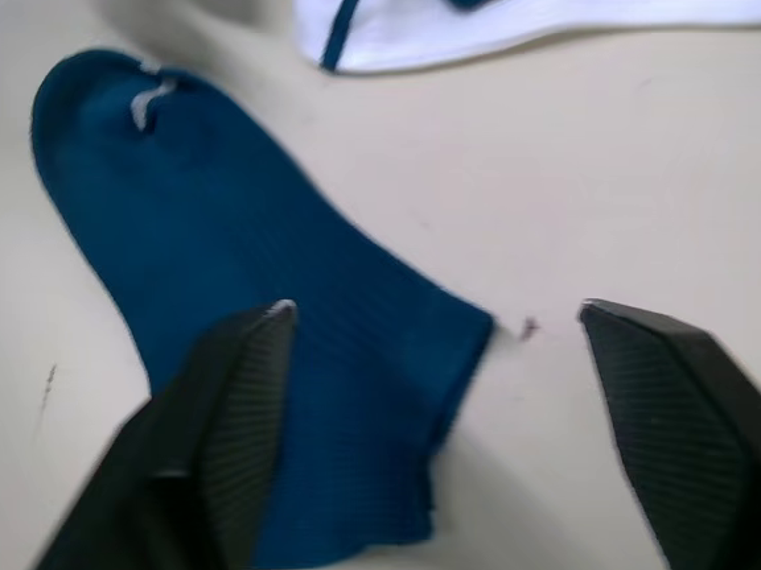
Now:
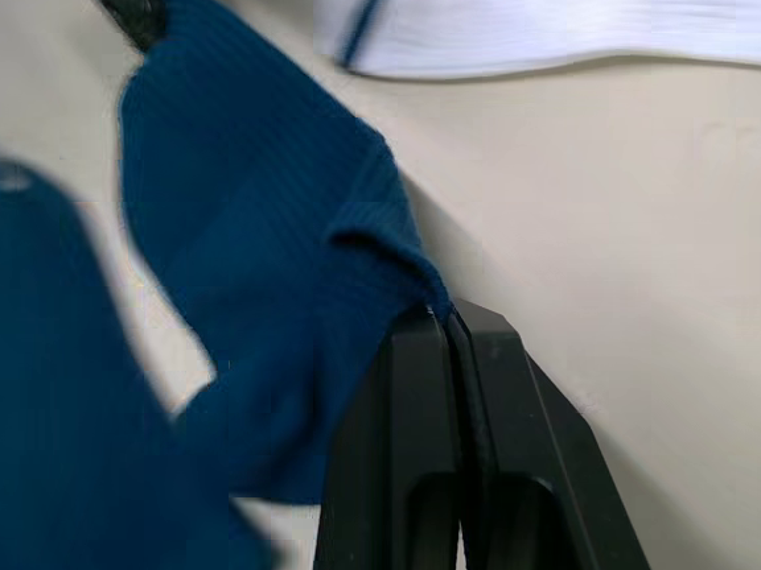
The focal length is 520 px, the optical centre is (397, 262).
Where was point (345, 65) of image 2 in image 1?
[328, 65]
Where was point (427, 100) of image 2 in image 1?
[405, 88]
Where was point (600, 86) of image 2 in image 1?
[560, 58]
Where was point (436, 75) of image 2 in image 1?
[411, 65]
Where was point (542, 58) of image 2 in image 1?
[505, 39]
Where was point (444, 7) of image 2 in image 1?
[414, 5]
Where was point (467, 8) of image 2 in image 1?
[434, 4]
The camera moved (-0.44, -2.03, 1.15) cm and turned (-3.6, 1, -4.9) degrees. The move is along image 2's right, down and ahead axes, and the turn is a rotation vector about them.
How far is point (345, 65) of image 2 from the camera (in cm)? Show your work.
In image 1: (328, 65)
Lens distortion: small
With the camera's turn undone = (328, 65) rotated by (3.6, -1, 4.9) degrees = (336, 20)
Parallax in y = 20 - 65 = -45 px
Pixels from centre = 20 - 262 = -242 px
Depth = (focal length * move down - pixels from centre * move ahead) / parallax = (520 * (-2.03) - (-242) * 1.15) / (-45) = (-1055.6 - (-278.3)) / (-45) = -777.3 / (-45) = 17.3 cm
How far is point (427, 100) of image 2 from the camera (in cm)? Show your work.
In image 1: (405, 88)
Lens distortion: small
With the camera's turn undone = (405, 88) rotated by (3.6, -1, 4.9) degrees = (413, 52)
Parallax in y = 52 - 100 = -48 px
Pixels from centre = 52 - 262 = -210 px
Depth = (focal length * move down - pixels from centre * move ahead) / parallax = (520 * (-2.03) - (-210) * 1.15) / (-48) = (-1055.6 - (-241.5)) / (-48) = -814.1 / (-48) = 17.0 cm
